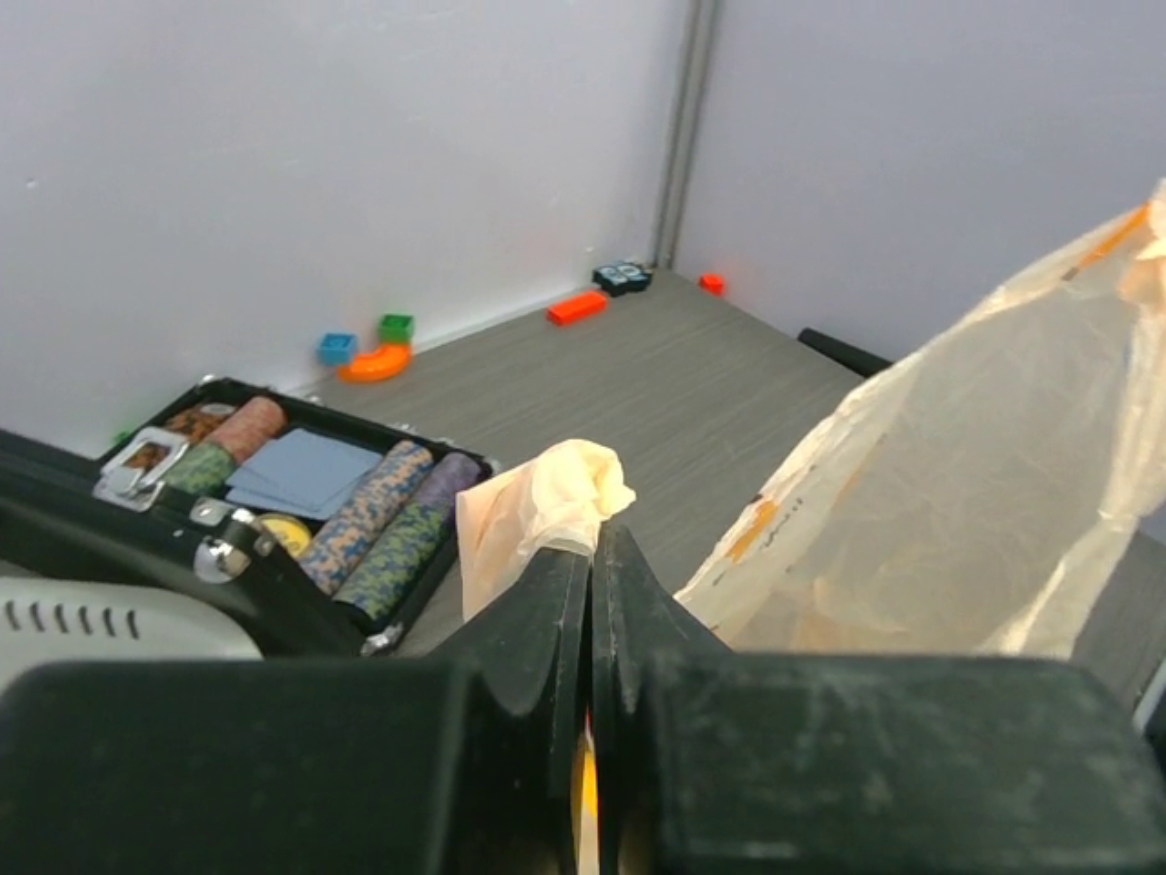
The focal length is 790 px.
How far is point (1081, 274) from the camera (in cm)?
29.1
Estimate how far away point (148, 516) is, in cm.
33.6
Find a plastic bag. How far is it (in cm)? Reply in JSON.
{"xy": [931, 536], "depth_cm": 32.2}
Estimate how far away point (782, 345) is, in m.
0.956
